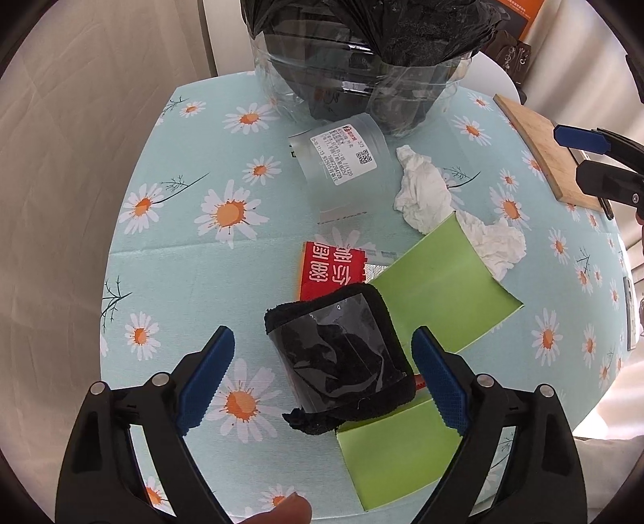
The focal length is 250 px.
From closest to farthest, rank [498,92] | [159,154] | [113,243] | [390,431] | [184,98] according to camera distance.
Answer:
1. [390,431]
2. [113,243]
3. [159,154]
4. [184,98]
5. [498,92]

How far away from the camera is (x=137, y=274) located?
17.9 cm

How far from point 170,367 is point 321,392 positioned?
0.132 metres

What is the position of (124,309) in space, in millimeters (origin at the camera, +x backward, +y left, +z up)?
(-167, 176, -42)

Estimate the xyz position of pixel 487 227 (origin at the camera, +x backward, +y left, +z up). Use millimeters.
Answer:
(-185, -149, 31)

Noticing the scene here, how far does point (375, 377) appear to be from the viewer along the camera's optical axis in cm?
10.5

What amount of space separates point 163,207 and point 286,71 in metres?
0.171

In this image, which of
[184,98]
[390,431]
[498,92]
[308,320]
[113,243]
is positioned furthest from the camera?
[498,92]

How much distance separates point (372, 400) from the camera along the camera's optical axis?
0.101 m

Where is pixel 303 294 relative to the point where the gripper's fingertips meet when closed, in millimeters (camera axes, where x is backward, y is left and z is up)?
(-41, 12, 13)

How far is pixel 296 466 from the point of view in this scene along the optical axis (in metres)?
0.136

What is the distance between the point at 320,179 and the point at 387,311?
0.087m

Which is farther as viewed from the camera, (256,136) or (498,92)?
(498,92)

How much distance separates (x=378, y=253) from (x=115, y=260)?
249 mm

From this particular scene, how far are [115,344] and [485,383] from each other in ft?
0.850

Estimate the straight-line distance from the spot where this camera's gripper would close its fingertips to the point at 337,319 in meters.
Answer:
0.018

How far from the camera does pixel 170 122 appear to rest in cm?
25.1

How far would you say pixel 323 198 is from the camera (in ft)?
0.508

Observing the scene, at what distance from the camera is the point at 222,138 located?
0.779 ft

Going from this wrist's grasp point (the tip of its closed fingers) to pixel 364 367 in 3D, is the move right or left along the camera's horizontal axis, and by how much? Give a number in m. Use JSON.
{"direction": "right", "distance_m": 0.020}

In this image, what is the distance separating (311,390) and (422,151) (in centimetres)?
25.9

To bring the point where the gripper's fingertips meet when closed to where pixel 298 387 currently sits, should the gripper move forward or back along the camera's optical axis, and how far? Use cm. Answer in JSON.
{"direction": "back", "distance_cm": 2.3}

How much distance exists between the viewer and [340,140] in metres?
0.145

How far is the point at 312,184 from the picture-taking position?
0.150m

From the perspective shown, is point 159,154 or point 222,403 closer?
point 222,403

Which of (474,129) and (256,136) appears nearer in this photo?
(256,136)

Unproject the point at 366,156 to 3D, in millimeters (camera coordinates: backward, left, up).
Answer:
(-144, -28, 66)
